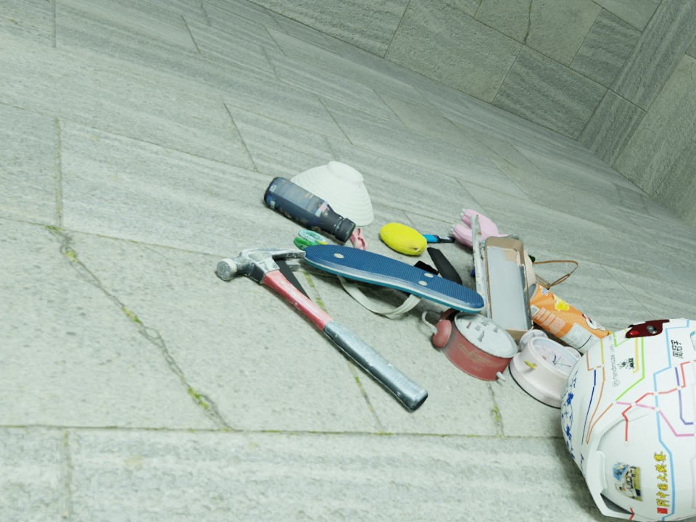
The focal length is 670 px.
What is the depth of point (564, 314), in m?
1.202
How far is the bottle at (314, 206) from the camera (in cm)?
114.5
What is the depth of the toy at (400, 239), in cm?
126.6
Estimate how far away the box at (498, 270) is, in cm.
116.8
